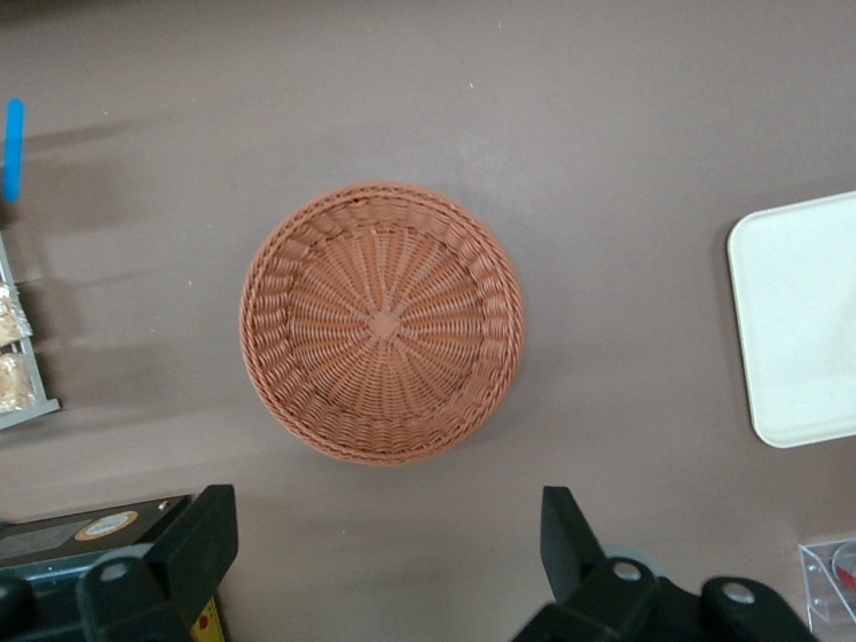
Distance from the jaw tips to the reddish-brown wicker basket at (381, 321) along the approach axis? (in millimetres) around 417 millimetres
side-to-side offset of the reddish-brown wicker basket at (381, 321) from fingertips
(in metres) left 0.041 metres
